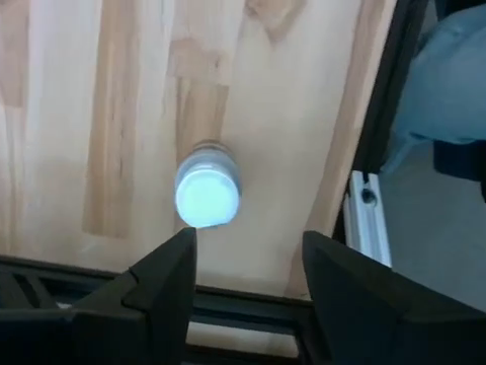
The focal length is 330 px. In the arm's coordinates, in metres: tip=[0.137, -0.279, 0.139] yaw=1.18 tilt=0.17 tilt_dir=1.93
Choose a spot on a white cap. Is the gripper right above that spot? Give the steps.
White cap: pixel (208, 196)
Going straight down, the gripper lands at: (235, 213)
Gap right in the picture ≈ -0.011 m
Gap up in the picture ≈ 0.008 m
Picture right, in the arm's axes = (cos(yaw), sin(yaw)) = (cos(1.18), sin(1.18)) = (0.381, 0.925)
Picture up, in the arm's axes = (-sin(yaw), cos(yaw)) = (-0.925, 0.381)
Move = gap right × picture right + gap up × picture up = -0.011 × (0.381, 0.925) + 0.008 × (-0.925, 0.381) = (-0.012, -0.007) m
Target = tip + move = (0.137, -0.279) + (-0.012, -0.007) = (0.125, -0.286) m
Length of the move = √((-0.012)² + (-0.007)²) = 0.014 m
Lined up (within 0.02 m)? 0.014 < 0.02, so yes
